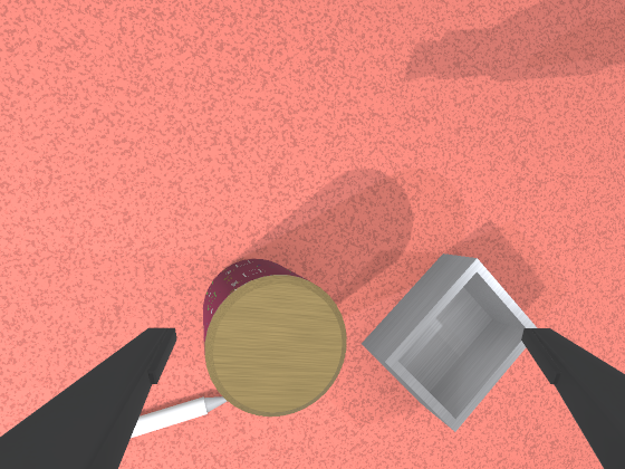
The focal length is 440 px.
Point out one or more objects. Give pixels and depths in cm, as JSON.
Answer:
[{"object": "tray", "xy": [452, 340], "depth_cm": 36.8}, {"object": "can", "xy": [271, 338], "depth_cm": 22.2}]

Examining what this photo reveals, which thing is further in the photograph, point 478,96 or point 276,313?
point 478,96

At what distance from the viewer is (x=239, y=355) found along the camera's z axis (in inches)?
8.59

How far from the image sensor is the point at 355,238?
348 millimetres

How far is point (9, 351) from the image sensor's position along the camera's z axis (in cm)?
29.1

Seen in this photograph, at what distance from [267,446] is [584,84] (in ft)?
1.345

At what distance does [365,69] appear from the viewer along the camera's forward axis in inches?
13.62

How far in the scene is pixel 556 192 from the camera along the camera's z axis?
15.47 inches

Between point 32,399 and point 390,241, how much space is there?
27.6 cm

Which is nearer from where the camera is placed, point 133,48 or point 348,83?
point 133,48

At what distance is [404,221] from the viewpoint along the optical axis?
358mm

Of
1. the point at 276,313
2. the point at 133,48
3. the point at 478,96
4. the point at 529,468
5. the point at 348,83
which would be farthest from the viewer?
the point at 529,468

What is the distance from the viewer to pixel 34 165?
29.2 cm

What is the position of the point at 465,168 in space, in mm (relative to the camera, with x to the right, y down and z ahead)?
(128, -55, 370)

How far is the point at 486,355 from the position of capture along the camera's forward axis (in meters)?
0.349

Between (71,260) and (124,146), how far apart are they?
0.276ft

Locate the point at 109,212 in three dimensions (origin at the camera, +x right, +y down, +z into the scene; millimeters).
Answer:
(-138, -15, 304)

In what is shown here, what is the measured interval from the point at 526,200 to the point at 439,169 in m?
0.089
